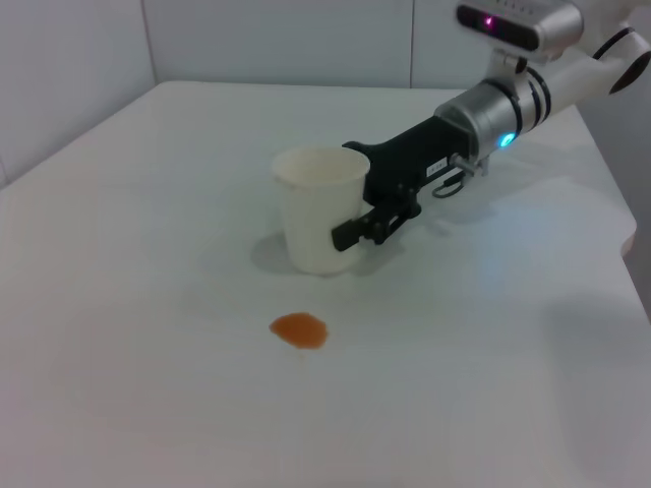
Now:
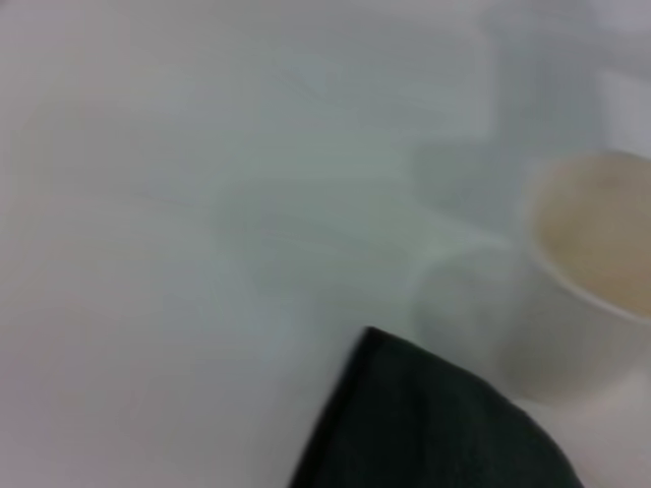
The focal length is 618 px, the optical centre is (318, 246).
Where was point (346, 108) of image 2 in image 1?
[233, 197]
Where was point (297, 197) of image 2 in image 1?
[204, 233]
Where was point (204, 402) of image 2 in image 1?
[153, 309]
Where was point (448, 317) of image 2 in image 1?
[288, 267]
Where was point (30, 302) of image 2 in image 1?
[54, 286]
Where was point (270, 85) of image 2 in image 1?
[188, 193]
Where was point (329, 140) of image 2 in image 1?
[223, 210]
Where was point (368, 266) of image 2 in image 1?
[244, 254]
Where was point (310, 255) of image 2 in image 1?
[212, 253]
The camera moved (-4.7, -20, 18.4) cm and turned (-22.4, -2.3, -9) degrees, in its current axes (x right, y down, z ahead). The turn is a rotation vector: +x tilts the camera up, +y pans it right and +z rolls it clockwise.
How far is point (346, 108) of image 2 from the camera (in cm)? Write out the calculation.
Same point in image 1: (233, 197)
Lens distortion: small
Corrected for the turn = (233, 197) rotated by (22.4, 2.3, 9) degrees = (280, -79)
Disparity in y = -79 - 108 = -187 px
Pixels from centre = -79 - 246 = -325 px
Depth = (focal length * move down - pixels from centre * move ahead) / disparity = (618 * (-20) - (-325) * 18.4) / (-187) = (-12360 - (-5980)) / (-187) = -6380 / (-187) = 34.1 cm
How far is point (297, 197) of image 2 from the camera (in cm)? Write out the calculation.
Same point in image 1: (204, 233)
Lens distortion: small
Corrected for the turn = (204, 233) rotated by (22.4, 2.3, 9) degrees = (244, -40)
Disparity in y = -40 - 197 = -237 px
Pixels from centre = -40 - 246 = -286 px
Depth = (focal length * move down - pixels from centre * move ahead) / disparity = (618 * (-20) - (-286) * 18.4) / (-237) = (-12360 - (-5262.4)) / (-237) = -7097.6 / (-237) = 29.9 cm
